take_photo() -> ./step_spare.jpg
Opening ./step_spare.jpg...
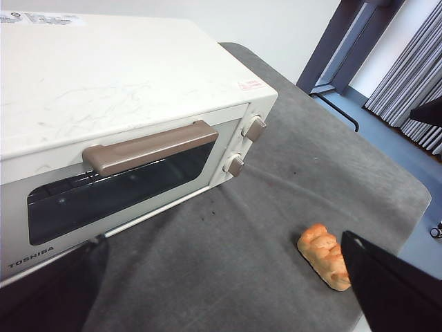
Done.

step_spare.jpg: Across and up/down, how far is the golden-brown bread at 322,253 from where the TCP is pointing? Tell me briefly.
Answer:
Just 15.0 centimeters right and 23.1 centimeters down.
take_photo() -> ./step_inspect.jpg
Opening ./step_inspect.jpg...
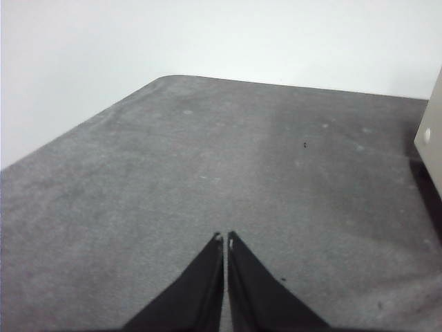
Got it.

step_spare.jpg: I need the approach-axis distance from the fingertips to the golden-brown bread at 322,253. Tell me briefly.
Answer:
Around 30.9 centimeters to go.
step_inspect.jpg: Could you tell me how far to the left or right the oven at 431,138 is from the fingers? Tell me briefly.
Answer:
Best guess: 23.0 centimeters right.
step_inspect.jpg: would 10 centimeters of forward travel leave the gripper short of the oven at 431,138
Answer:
Yes
